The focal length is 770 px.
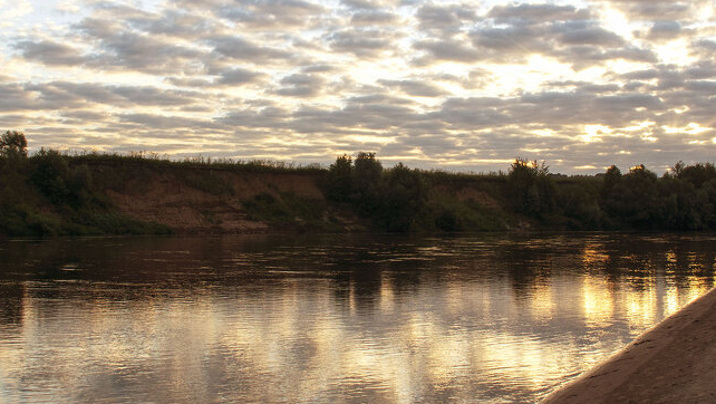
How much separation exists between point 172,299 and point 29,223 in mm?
37027

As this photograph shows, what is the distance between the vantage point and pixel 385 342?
15.8m

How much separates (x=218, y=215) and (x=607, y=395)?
198 ft

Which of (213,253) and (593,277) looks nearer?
(593,277)

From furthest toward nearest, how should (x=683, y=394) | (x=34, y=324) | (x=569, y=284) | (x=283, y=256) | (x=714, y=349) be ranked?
1. (x=283, y=256)
2. (x=569, y=284)
3. (x=34, y=324)
4. (x=714, y=349)
5. (x=683, y=394)

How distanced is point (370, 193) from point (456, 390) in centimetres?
6211

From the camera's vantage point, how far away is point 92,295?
23671mm

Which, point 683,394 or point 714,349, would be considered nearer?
point 683,394

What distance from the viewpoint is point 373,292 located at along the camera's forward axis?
24.2 m

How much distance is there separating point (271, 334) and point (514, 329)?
17.4 ft

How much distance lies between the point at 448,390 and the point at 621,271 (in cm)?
2197

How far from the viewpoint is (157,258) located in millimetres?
38784

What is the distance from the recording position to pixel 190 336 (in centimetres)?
1659

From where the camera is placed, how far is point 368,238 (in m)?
62.6

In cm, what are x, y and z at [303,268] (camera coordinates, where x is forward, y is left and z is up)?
(3311, 215, -275)

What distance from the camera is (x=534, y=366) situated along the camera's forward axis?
44.4 feet

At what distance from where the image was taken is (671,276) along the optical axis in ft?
95.5

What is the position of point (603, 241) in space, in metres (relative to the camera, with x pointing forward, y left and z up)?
(58.36, -19.20, -3.17)

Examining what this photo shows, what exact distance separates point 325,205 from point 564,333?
58478 mm

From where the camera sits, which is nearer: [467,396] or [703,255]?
[467,396]

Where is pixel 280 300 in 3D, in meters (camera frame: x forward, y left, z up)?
(22.20, 2.07, -2.72)

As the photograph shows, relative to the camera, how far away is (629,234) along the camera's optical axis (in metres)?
70.7

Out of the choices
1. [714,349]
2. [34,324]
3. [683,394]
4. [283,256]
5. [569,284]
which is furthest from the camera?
[283,256]
